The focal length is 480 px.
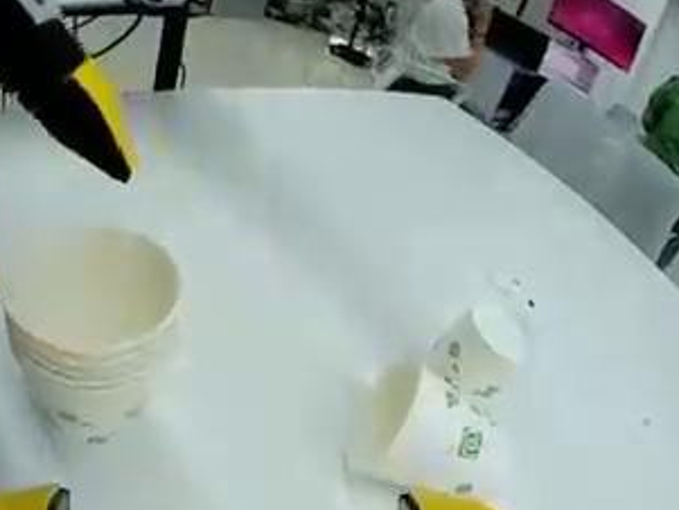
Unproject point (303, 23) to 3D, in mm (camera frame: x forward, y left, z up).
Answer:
(5020, 305, 2667)

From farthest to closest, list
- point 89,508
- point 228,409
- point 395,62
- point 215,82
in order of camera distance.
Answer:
point 215,82
point 395,62
point 228,409
point 89,508

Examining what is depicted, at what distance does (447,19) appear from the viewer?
171.7cm

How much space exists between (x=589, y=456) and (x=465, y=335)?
0.211 metres

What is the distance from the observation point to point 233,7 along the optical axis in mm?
4345

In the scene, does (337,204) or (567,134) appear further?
(567,134)

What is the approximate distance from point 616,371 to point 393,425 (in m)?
0.399

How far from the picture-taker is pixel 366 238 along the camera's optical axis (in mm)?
481

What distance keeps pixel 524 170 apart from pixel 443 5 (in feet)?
3.661

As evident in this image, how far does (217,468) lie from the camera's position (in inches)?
9.30

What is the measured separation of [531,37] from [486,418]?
4649 mm

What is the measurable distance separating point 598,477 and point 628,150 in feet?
2.782

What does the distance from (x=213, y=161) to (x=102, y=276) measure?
0.332m

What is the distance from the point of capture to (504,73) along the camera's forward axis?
12.217ft

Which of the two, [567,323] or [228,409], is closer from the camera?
[228,409]

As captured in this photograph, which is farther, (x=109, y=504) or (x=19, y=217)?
(x=19, y=217)

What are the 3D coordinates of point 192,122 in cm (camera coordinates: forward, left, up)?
(54.9, 17.6, 16.5)

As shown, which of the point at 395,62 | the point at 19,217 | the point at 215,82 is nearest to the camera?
the point at 19,217

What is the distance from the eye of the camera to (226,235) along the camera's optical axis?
1.309ft

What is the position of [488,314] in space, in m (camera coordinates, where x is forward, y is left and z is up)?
(0.301, -0.099, -0.038)

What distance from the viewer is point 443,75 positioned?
187.8 centimetres

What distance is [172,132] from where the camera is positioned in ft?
1.678

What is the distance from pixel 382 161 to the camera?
0.662 m
